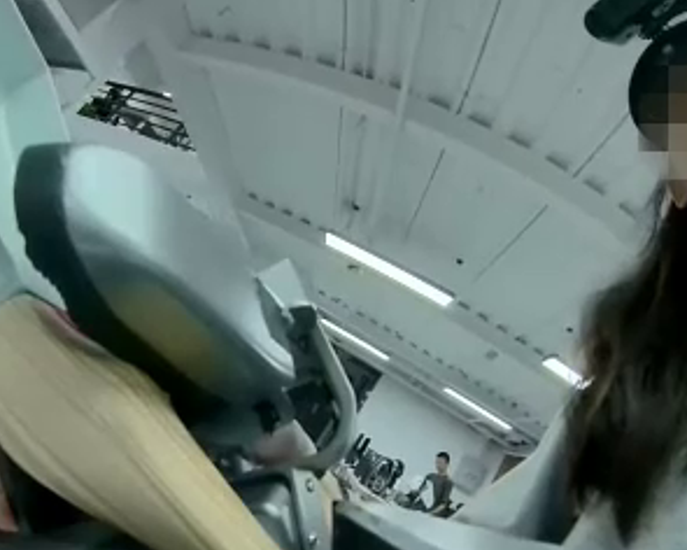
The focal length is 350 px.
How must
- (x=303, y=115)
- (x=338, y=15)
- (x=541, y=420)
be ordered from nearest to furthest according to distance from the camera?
1. (x=338, y=15)
2. (x=303, y=115)
3. (x=541, y=420)

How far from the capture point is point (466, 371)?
4.69 metres

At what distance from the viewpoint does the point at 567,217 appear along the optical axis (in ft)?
7.13

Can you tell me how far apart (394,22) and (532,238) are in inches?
64.96

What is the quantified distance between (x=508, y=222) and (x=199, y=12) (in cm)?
259.3

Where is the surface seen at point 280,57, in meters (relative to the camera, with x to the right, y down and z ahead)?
(-0.359, -1.474, 2.229)

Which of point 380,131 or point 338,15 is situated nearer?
point 338,15

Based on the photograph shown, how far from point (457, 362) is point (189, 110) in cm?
426.8

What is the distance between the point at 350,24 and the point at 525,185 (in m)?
1.31

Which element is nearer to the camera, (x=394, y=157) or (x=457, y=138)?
(x=457, y=138)

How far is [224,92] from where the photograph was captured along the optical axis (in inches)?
110.93

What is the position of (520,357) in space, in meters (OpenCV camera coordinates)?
(1.949, 0.833, 3.723)

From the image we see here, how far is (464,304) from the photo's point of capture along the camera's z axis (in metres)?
3.81

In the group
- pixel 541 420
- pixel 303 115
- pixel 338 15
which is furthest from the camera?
pixel 541 420

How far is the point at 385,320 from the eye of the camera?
474.0 centimetres

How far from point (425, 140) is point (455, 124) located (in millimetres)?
303

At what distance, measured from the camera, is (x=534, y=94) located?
1699mm

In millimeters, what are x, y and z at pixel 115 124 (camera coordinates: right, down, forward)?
(-3392, -2509, 4684)

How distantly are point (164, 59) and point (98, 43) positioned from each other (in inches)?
24.07

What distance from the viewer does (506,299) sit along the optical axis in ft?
10.80

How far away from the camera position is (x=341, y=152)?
2.84 m

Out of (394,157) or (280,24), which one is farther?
(394,157)

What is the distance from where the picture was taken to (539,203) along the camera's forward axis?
2.23m
